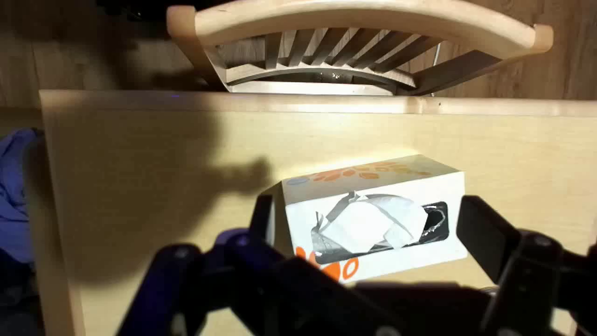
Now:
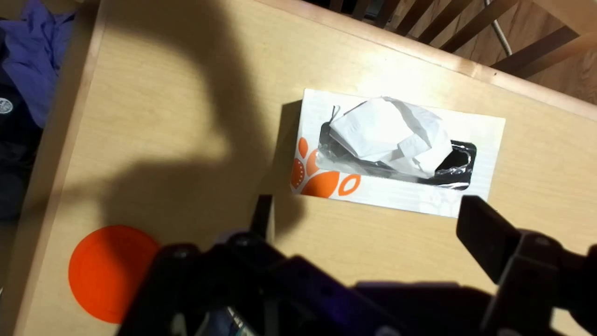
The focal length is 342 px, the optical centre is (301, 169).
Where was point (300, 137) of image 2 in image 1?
[296, 246]
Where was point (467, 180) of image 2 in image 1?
[446, 230]
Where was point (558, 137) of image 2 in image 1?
[506, 139]
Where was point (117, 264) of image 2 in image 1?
out of view
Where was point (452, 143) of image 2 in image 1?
[425, 207]
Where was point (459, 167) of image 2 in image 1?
[437, 224]
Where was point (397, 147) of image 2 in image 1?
[383, 238]
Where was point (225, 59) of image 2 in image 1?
[193, 173]
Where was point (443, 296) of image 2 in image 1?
on the gripper
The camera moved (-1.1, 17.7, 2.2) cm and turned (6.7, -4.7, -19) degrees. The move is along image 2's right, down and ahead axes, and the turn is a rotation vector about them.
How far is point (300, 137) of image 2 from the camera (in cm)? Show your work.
Match in image 1: (296, 246)
Lens distortion: small
Corrected for the turn = (296, 246) rotated by (-6.7, 4.7, 19) degrees = (292, 287)
Shift in y = 287 - 137 = 150 px
Pixels from centre = 287 - 169 = 118 px
Depth = (focal length · move down - pixels from centre · move ahead) / shift = (342 · 17.7 - 118 · 2.2) / 150 = (6053.4 - 259.6) / 150 = 5793.8 / 150 = 38.6 cm
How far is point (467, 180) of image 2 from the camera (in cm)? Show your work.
Match in image 1: (446, 230)
Lens distortion: small
Corrected for the turn = (446, 230) rotated by (-6.7, 4.7, 19) degrees = (449, 327)
Shift in y = 327 - 180 = 147 px
Pixels from centre = 327 - 169 = 158 px
Depth = (focal length · move down - pixels from centre · move ahead) / shift = (342 · 17.7 - 158 · 2.2) / 147 = (6053.4 - 347.6) / 147 = 5705.8 / 147 = 38.8 cm
